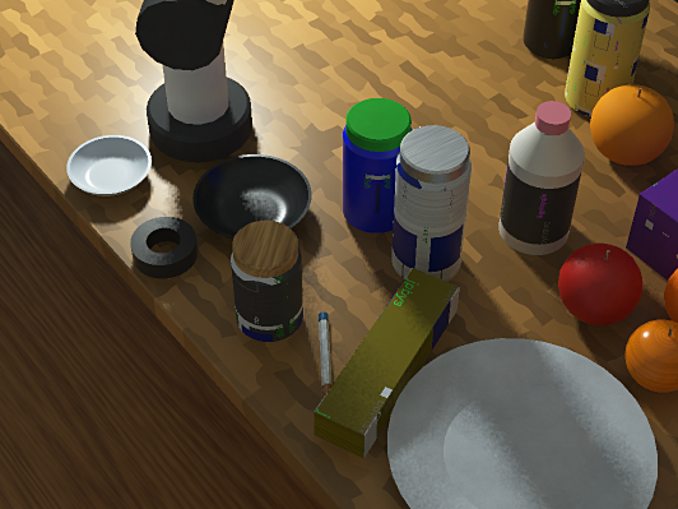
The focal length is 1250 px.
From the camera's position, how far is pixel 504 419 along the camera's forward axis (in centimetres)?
104.7

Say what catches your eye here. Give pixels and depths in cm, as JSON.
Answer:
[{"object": "bowl", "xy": [251, 193], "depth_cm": 122.1}, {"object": "pencil", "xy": [325, 351], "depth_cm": 108.8}, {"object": "bottle", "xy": [542, 183], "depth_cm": 110.3}]

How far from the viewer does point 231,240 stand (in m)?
1.186

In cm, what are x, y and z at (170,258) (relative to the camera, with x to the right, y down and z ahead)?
(-15.5, 0.4, 114.5)

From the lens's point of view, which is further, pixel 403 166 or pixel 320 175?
pixel 320 175

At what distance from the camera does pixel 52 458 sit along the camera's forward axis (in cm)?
199.7

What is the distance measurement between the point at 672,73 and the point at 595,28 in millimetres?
174

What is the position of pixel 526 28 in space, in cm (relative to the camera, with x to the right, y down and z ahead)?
(20.4, -24.5, 135.3)

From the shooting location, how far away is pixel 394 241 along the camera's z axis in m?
1.131

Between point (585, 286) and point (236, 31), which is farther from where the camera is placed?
point (236, 31)

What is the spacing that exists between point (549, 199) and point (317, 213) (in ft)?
0.751

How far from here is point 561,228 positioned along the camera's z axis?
1.155 metres

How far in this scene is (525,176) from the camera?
3.629 ft

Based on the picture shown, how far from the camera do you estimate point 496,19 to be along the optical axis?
140.8 centimetres

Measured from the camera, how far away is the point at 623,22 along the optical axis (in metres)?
1.200

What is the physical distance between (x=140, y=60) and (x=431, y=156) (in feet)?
1.469

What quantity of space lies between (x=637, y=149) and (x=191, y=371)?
109.3 centimetres
